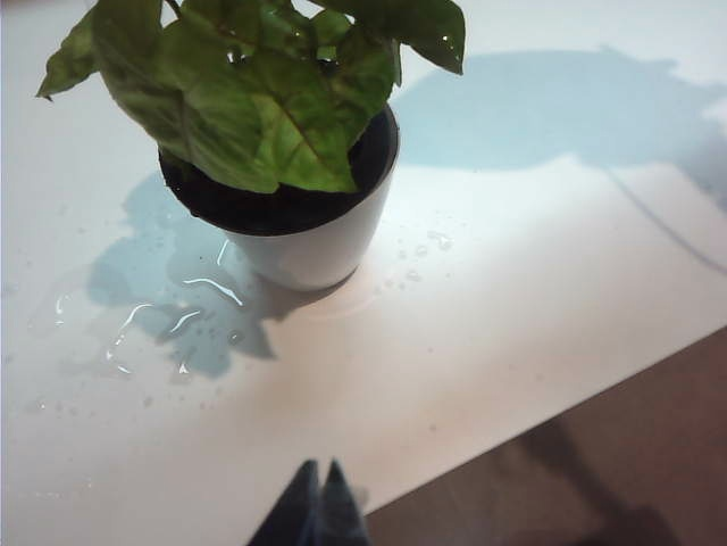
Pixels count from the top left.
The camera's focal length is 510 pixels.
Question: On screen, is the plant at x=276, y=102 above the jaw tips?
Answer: yes

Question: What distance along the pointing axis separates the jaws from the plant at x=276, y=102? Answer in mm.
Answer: about 138 mm

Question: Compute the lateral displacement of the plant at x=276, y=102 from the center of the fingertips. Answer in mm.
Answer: left 29 mm

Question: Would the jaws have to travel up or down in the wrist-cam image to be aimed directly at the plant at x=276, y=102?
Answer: up

